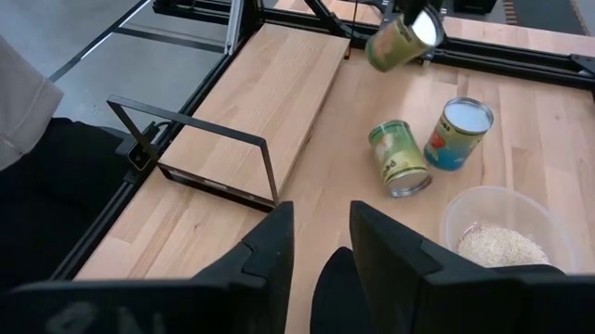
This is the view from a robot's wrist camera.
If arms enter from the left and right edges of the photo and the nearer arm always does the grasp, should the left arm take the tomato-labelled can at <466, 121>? no
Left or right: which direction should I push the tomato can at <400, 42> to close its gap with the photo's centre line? left
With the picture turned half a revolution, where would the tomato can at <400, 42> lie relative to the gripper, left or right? left
